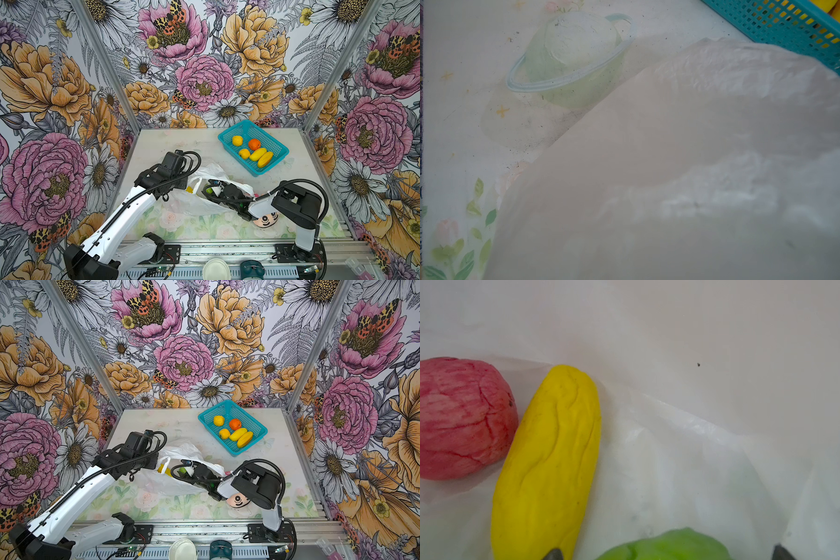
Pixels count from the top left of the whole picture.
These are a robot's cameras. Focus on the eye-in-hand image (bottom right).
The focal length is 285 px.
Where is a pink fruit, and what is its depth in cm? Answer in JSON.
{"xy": [449, 419], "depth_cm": 16.4}
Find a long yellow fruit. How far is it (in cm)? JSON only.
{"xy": [548, 467], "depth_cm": 15.6}
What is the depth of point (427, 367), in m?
0.172
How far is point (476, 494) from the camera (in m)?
0.180
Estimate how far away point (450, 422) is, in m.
0.164
